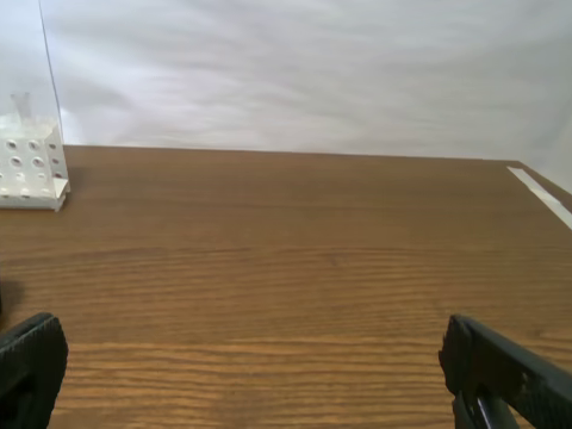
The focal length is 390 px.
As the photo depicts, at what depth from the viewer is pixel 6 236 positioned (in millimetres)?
372

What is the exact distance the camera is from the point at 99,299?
0.32m

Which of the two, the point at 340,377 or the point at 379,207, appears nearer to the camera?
the point at 340,377

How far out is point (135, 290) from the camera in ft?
1.10

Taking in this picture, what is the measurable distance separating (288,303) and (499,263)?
253mm

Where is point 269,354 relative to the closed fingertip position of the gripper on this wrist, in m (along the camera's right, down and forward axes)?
(-0.005, 0.078, 0.201)

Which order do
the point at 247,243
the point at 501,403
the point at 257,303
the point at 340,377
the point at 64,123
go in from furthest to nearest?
the point at 64,123 → the point at 247,243 → the point at 257,303 → the point at 340,377 → the point at 501,403

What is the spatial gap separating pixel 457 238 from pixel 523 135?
0.36 m

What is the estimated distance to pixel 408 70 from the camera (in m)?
0.61

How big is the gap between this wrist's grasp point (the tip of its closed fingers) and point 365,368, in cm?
23.1

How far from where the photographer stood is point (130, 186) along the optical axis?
488mm

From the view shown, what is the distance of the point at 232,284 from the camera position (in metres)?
0.36

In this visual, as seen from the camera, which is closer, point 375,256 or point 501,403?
point 501,403

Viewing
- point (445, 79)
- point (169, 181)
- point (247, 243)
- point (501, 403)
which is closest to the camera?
point (501, 403)

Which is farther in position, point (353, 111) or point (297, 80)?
point (353, 111)

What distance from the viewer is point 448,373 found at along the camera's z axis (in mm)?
97

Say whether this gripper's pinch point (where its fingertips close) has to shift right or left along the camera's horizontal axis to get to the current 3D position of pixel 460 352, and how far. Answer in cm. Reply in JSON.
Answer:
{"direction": "right", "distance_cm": 4.7}

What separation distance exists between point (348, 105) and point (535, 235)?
312 mm

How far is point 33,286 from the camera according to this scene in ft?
1.05

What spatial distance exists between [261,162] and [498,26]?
1.314ft

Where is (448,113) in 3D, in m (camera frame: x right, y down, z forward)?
(0.265, -0.165, 0.662)

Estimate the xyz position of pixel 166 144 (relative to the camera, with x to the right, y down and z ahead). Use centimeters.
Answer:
(-19.0, -11.0, 60.3)

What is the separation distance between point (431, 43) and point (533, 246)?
31.9 cm

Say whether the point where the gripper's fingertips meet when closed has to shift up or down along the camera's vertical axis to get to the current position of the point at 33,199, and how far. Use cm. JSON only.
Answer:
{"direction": "up", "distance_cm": 4.7}

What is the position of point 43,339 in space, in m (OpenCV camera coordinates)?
(-0.056, 0.029, 0.085)

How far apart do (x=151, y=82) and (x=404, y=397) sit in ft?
1.64

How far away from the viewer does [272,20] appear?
21.05 inches
